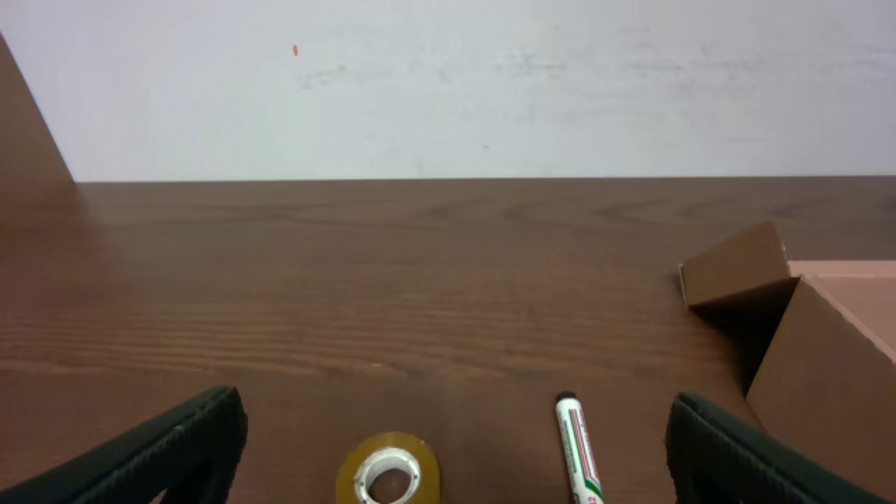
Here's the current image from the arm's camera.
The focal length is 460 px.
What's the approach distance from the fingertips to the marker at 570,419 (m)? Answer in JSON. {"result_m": 0.128}
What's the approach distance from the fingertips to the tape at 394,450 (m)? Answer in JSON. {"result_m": 0.107}
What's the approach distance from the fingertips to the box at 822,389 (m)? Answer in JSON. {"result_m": 0.104}
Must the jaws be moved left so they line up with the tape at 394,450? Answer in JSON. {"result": true}
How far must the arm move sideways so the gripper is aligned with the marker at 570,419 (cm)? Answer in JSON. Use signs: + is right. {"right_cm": 7.0}
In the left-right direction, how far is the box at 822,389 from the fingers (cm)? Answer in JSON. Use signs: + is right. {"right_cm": 18.8}
